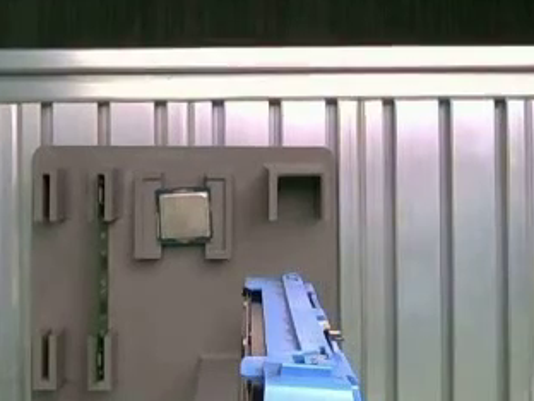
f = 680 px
gripper aperture needed for the small silver chip at (x=183, y=221), in mm? Leave out the unit.
34
